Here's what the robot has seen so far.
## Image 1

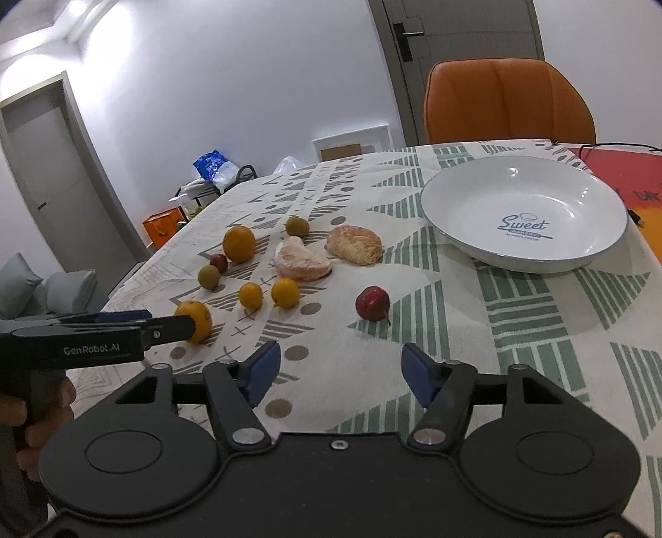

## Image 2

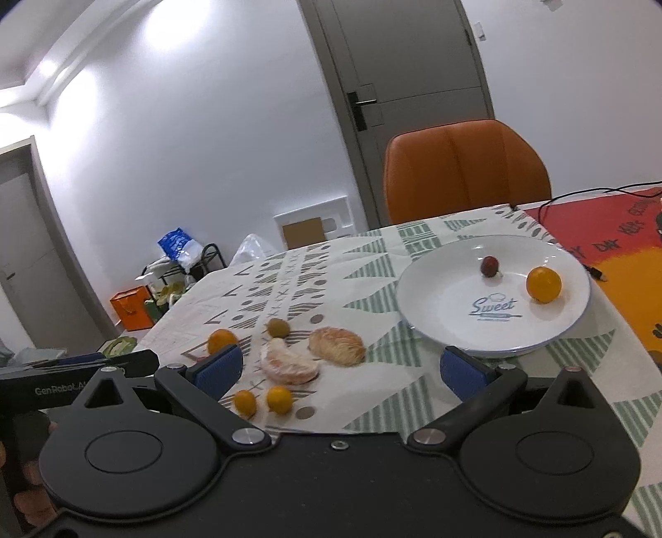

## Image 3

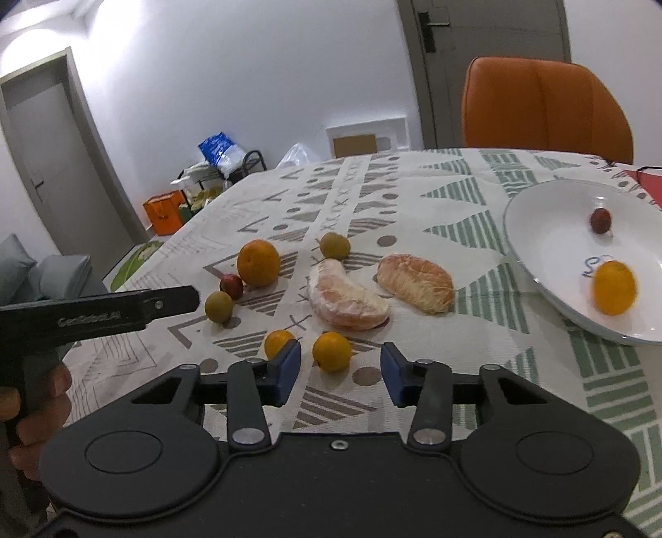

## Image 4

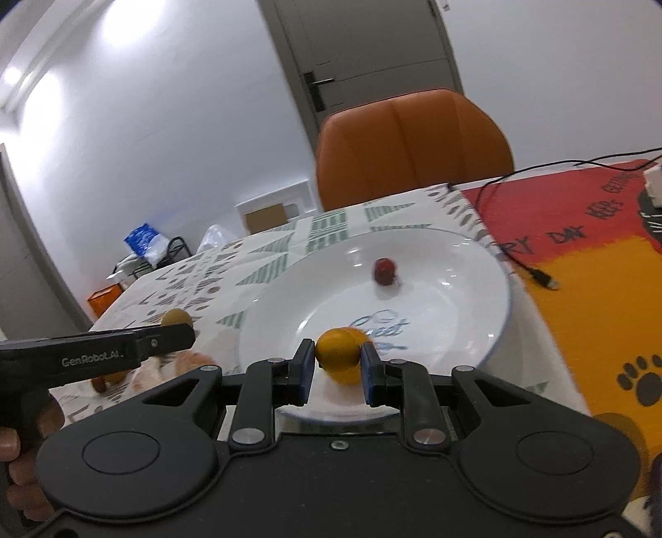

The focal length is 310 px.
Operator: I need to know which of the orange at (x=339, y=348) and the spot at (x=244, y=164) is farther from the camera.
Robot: the spot at (x=244, y=164)
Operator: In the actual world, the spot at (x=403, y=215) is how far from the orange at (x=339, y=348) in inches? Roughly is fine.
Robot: 12in
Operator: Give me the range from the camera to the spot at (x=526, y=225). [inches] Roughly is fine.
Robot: 12in
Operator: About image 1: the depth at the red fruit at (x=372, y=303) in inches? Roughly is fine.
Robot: 9in
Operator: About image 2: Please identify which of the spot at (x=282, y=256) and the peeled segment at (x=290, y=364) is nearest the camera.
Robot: the peeled segment at (x=290, y=364)
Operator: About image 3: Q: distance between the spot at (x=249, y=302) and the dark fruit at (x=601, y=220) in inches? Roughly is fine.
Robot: 14in
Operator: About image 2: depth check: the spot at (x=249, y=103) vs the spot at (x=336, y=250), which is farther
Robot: the spot at (x=249, y=103)
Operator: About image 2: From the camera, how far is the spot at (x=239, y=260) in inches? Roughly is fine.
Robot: 69in
